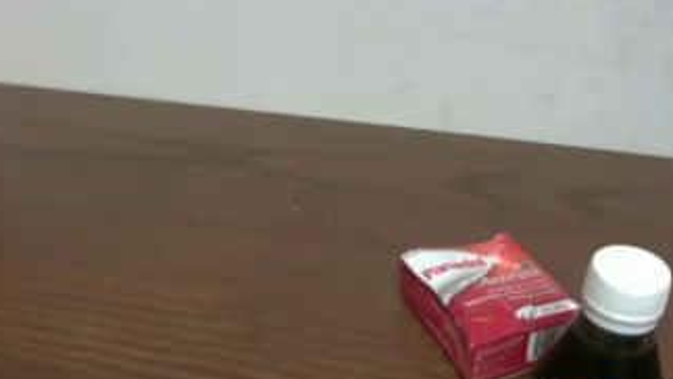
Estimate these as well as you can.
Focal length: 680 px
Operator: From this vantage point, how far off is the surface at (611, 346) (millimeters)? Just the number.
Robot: 233
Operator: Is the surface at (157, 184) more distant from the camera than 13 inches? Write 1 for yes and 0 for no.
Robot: 1
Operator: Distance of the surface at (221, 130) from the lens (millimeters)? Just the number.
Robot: 618
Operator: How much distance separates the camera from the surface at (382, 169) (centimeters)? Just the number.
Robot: 54.8
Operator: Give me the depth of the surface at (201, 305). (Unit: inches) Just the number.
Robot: 15.6
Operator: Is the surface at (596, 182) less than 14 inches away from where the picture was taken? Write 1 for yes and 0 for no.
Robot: 0
